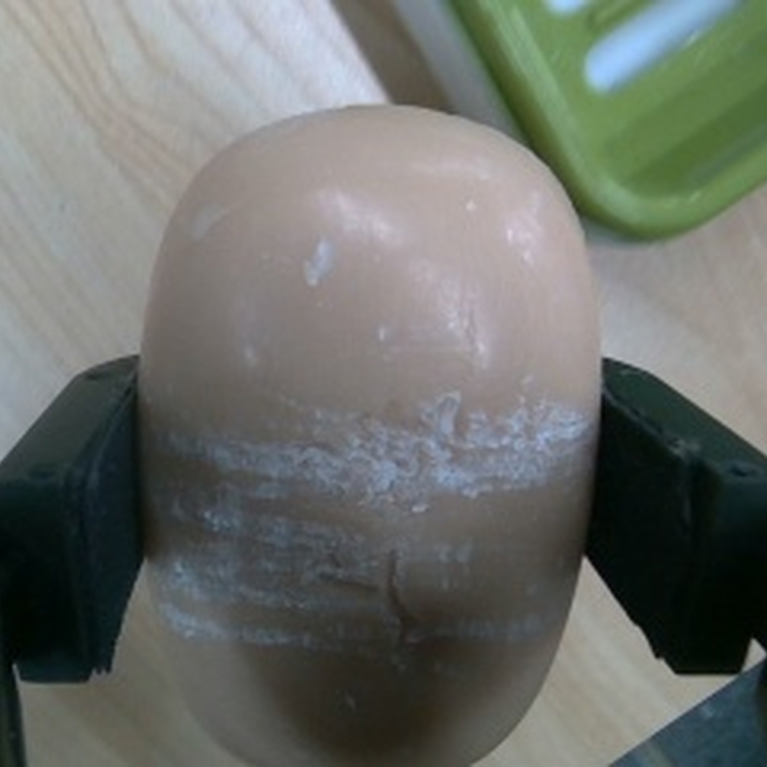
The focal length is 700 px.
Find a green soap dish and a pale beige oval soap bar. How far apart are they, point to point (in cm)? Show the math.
Green soap dish: pixel (669, 97), depth ≈ 13.7 cm
Pale beige oval soap bar: pixel (369, 349), depth ≈ 7.2 cm
Difference across the image ≈ 8.4 cm
Depth difference = 13.7 - 7.2 = 6.5 cm
Distance = √(difference across the image² + depth difference²) = √(8.4² + 6.5²) = 10.6 cm
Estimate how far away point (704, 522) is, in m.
0.071
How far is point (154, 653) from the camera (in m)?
0.166
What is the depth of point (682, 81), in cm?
13.7
